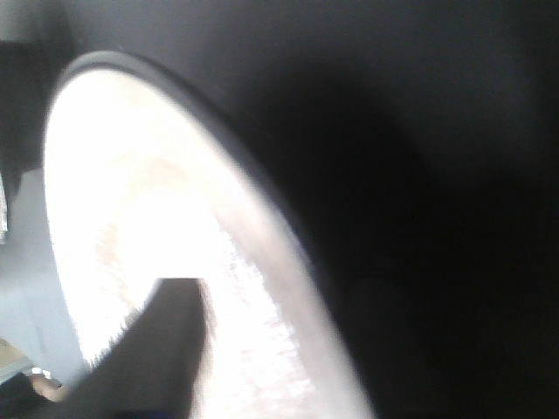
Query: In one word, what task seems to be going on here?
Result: Grasping
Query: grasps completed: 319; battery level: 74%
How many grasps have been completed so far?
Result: 319 grasps have been completed.
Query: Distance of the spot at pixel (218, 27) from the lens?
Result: Approximately 0.160 m
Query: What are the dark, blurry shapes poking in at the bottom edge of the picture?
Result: They look like the fingers of the gripper.
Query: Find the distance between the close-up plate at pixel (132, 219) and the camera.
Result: Approximately 0.182 m
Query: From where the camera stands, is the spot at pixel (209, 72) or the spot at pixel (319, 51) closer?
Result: The spot at pixel (319, 51)
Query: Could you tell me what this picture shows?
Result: A blurry close-up of a pale, shiny, rounded object with a dark rim against a black surface, with dark gripper fingers at the bottom edge.
